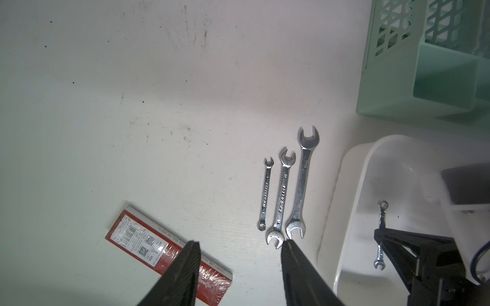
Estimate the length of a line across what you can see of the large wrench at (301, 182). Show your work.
Physical span ≈ 14.4 cm
Opposite edges: (296, 228), (308, 137)
Span in the image = √((308 − 296)² + (228 − 137)²) = 92 px
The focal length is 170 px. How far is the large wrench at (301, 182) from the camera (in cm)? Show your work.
Distance from the camera = focal length × physical span / span in the image = 170 × 14.4 / 92 = 26.6 cm
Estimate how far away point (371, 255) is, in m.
0.292
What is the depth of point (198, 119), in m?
0.272
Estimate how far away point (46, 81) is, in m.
0.254
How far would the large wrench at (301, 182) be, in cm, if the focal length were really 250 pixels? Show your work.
Distance from the camera = focal length × physical span / span in the image = 250 × 14.4 / 92 = 39.1 cm
